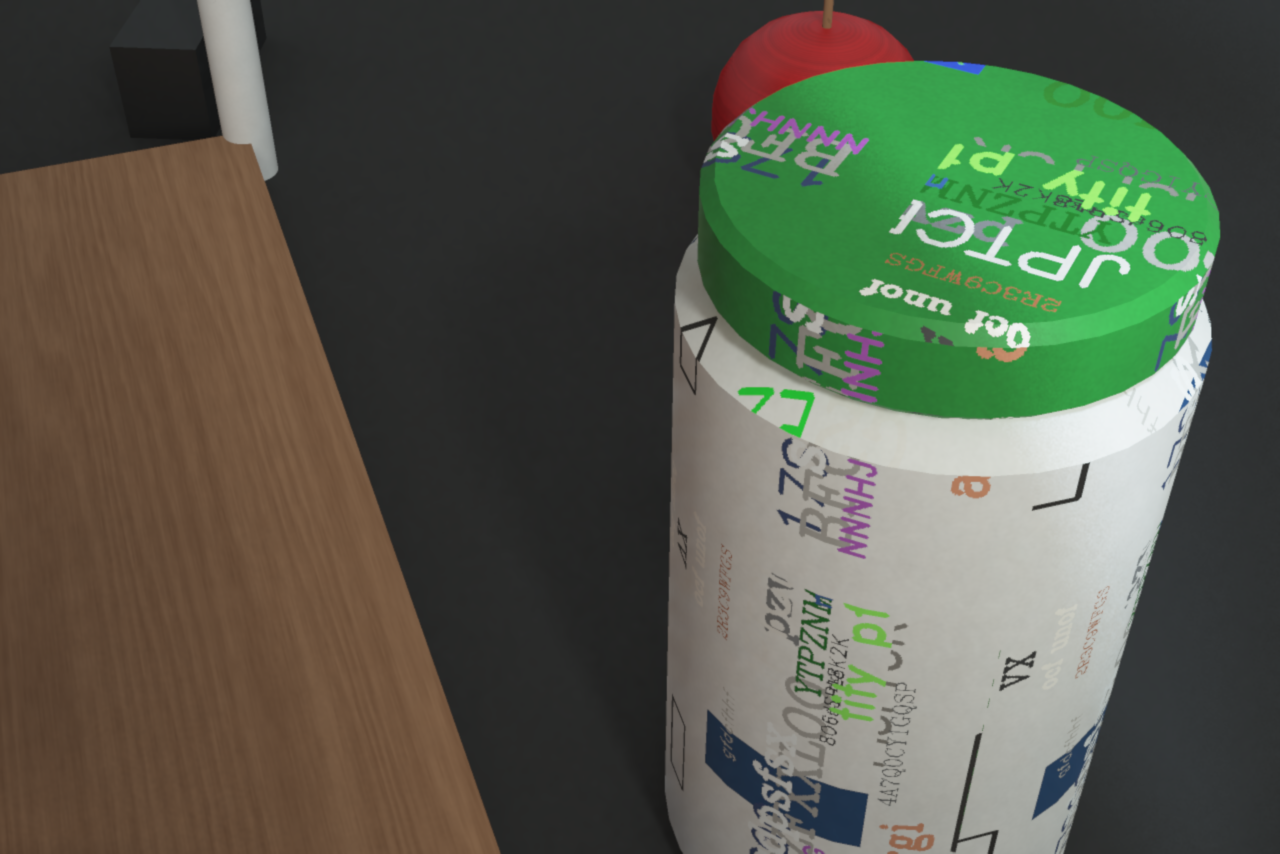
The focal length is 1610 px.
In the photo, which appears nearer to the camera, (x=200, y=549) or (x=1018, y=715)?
(x=1018, y=715)

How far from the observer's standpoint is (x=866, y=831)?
252 mm

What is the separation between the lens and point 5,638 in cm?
32.3

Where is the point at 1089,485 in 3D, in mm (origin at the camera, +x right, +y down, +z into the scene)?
(58, 8, 207)

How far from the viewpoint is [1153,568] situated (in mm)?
357

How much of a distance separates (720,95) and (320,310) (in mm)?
123

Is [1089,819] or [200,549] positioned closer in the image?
[1089,819]

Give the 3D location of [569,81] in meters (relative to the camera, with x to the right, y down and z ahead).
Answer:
(-0.023, -0.112, 0.522)

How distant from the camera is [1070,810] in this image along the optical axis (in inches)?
10.73

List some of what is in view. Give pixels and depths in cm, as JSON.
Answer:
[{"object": "jar", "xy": [920, 455], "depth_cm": 20.3}]

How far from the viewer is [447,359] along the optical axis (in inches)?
16.24

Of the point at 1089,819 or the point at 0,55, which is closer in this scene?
the point at 1089,819

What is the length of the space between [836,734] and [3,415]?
22.9cm

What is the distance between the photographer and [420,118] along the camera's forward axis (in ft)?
1.655

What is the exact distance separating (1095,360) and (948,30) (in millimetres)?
379

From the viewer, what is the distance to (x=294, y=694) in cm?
31.2

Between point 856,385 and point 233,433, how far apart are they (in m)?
0.208

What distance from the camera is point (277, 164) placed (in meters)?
0.481
